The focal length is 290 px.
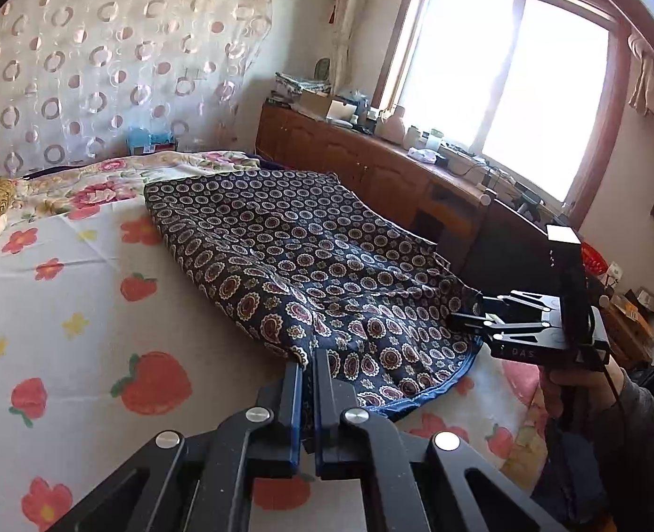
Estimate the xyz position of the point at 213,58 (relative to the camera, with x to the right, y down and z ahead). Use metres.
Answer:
(-0.729, -1.432, 1.483)

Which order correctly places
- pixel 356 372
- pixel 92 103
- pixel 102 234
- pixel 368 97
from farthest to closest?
pixel 368 97 → pixel 92 103 → pixel 102 234 → pixel 356 372

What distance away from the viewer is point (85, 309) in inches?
6.50

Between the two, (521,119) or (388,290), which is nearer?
(388,290)

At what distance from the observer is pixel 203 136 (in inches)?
71.09

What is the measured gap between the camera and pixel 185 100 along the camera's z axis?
1.566 meters

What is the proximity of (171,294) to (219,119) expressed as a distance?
2039mm

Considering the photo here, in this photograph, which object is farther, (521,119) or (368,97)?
(368,97)

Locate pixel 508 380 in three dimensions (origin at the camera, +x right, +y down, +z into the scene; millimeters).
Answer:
(191, 113, 240)

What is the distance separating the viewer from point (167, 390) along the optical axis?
14.4 centimetres

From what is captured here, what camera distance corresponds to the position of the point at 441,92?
1483mm

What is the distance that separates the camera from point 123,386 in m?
0.133

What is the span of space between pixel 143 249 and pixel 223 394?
176 mm

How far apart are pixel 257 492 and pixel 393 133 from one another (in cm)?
178.6

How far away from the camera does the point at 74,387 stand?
0.378 feet

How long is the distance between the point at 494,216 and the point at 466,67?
1343 mm

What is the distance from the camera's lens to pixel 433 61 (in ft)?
4.725

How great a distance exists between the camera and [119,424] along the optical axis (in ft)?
0.371

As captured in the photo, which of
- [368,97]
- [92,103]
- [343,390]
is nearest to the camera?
[343,390]

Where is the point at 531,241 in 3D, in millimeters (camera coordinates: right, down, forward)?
(503, -69, 580)

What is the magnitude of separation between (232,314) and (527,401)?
0.950 ft

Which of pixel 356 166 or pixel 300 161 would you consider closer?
pixel 356 166

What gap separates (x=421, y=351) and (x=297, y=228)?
0.605ft
